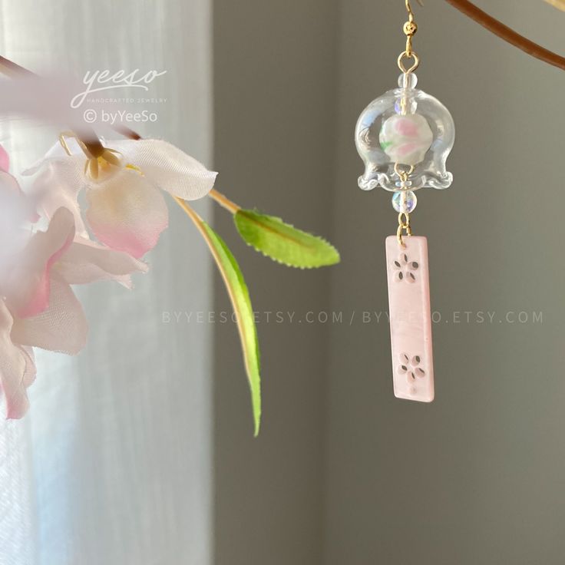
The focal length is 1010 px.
Input: Tell me the distance between the camera and the glass bell dome @ (404, 140).
Output: ~16.7cm.
Input: Give me the width of the glass bell dome @ (404, 140), please.
Output: ~1.6cm.
Input: So how far away from us is the pink rectangular pendant in this picture?
Output: ~18.0cm.
Input: How wide should I open the fingers to get around the pink rectangular pendant?
Output: ~0.7cm.
Input: How much does the pink rectangular pendant measure along its longest side?
Output: ~2.9cm.
